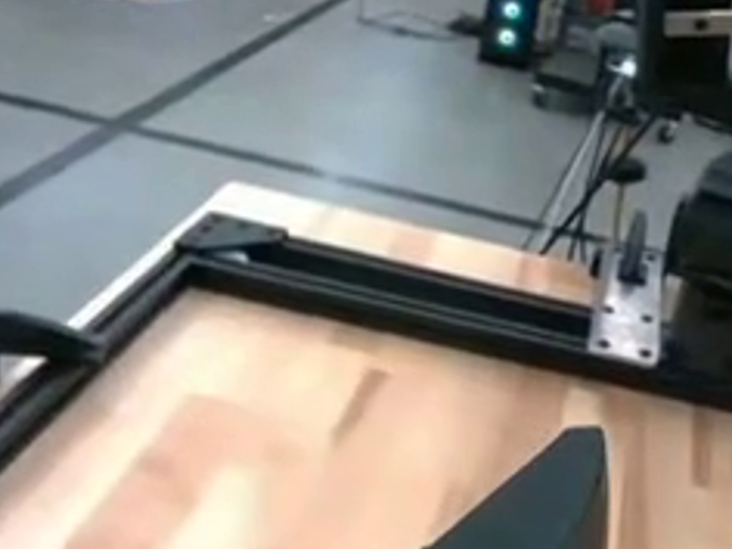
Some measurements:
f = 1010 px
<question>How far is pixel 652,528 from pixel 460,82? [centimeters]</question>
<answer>About 372 centimeters</answer>
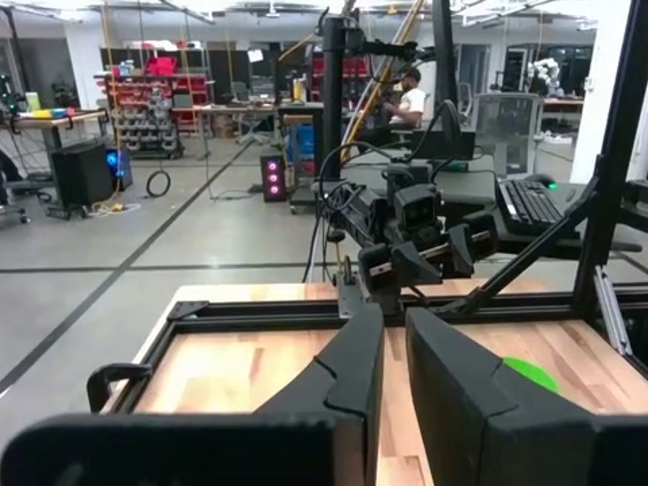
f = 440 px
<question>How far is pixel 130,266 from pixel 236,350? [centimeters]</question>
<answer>About 275 centimeters</answer>
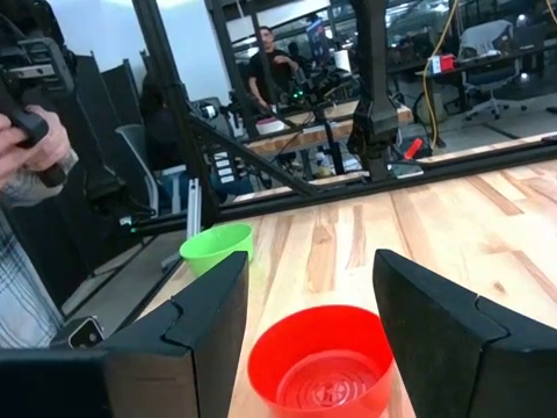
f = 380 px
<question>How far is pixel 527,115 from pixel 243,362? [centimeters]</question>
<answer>About 564 centimeters</answer>
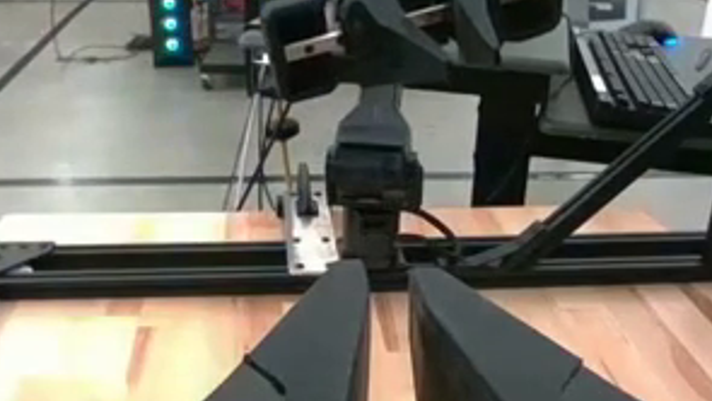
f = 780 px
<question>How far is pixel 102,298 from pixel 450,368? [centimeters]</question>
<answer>About 71 centimeters</answer>
